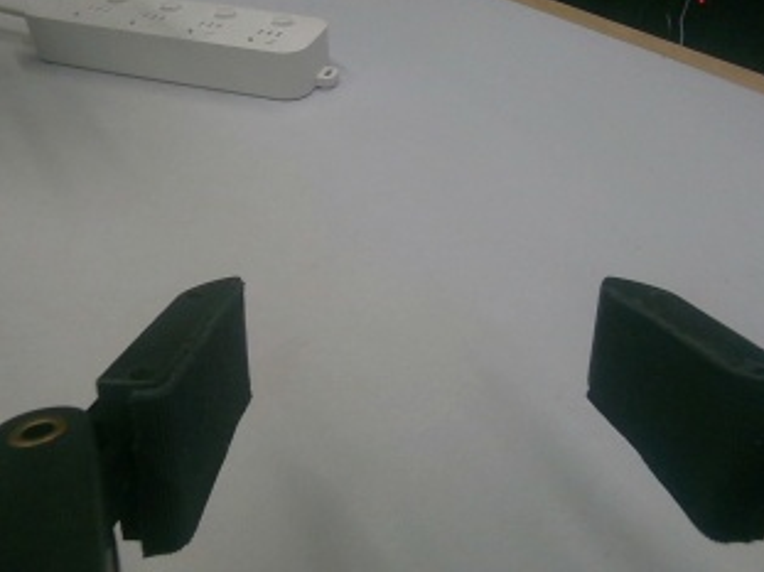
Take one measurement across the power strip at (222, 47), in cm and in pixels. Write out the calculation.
Real size ≈ 20.0 cm
Edge pixels: (29, 21), (328, 62)
Size in pixels = sqrt((328 - 29)^2 + (62 - 21)^2) = 302 px
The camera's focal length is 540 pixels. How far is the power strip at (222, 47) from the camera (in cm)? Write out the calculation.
Distance = focal length * real size / size in pixels = 540 * 20.0 / 302 = 35.8 cm
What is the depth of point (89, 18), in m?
0.347
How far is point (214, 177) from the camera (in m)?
0.272
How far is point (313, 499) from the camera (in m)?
0.154
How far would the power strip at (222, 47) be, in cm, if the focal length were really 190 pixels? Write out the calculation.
Distance = focal length * real size / size in pixels = 190 * 20.0 / 302 = 12.6 cm
